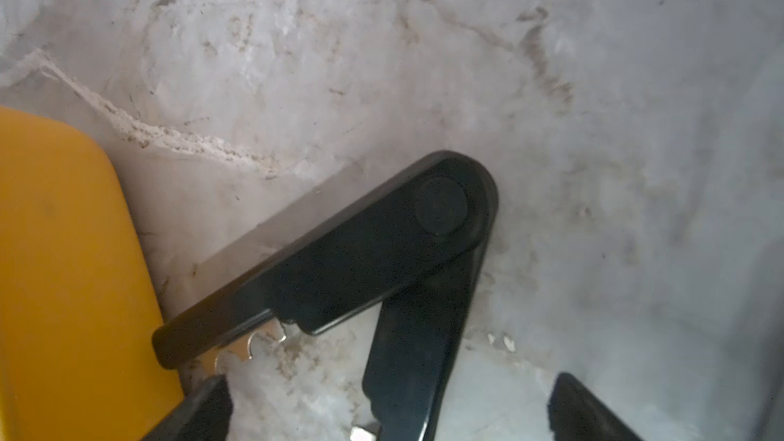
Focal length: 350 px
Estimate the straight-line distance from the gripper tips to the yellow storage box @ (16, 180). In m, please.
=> 0.151 m
